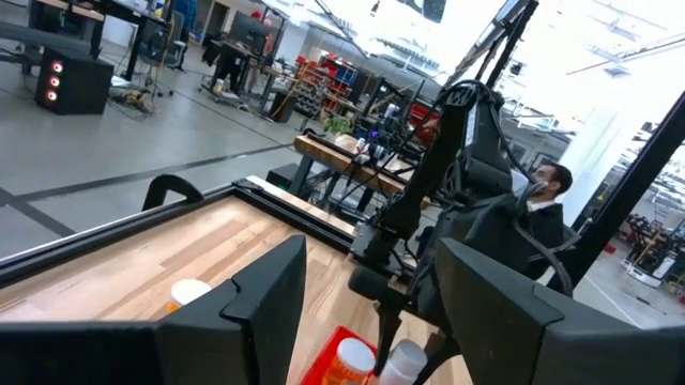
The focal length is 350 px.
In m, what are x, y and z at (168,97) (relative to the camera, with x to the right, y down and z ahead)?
(-2.545, -1.412, 4.974)

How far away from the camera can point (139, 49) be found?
170.73 inches

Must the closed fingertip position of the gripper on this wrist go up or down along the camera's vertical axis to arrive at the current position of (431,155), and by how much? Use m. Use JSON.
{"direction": "up", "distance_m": 0.096}

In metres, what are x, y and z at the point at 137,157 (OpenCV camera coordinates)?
(-1.749, -0.319, 2.905)

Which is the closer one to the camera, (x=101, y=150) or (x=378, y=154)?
(x=378, y=154)

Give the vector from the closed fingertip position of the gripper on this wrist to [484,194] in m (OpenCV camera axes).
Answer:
(0.151, -0.021, 0.290)

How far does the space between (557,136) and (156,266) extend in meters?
5.200

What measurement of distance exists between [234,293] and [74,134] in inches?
139.66

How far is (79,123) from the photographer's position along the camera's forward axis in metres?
3.031

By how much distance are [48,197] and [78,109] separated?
64.98 inches

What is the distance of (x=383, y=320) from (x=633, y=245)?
207.97 inches

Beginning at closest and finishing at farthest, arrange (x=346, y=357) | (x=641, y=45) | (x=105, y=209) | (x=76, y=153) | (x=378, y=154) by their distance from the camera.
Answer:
(x=346, y=357) → (x=378, y=154) → (x=105, y=209) → (x=76, y=153) → (x=641, y=45)

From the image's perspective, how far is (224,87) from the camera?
17.373 feet

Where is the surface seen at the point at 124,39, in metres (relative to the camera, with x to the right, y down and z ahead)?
(-2.940, -2.092, 4.580)

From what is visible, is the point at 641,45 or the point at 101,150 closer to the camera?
the point at 101,150

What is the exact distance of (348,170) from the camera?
1.781 metres

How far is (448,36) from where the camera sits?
4554 millimetres

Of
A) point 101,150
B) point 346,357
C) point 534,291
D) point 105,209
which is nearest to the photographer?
point 534,291

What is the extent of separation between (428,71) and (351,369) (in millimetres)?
5005

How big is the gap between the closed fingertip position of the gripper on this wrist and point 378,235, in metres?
0.677

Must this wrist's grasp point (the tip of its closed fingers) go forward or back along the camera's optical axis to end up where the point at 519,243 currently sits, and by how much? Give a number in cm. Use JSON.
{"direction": "forward", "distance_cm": 21.5}

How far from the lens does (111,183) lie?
2383 mm

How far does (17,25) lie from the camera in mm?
2975

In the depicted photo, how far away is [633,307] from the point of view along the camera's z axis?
11.780ft

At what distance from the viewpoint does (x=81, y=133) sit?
2.881 metres

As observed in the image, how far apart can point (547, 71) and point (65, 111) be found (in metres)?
5.330

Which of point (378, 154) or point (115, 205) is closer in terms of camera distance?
point (378, 154)
